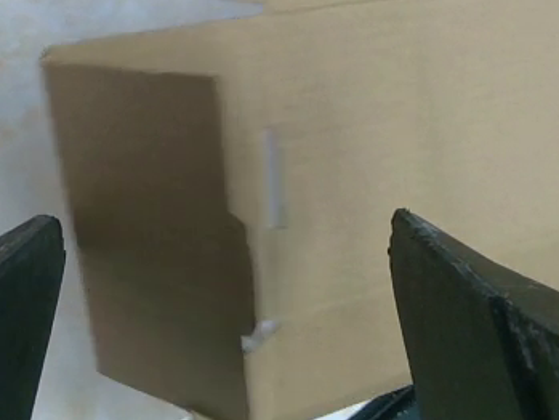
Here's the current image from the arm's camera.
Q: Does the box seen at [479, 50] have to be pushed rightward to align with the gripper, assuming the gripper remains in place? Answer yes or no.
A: No
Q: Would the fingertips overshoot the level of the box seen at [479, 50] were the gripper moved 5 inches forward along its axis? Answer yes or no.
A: Yes
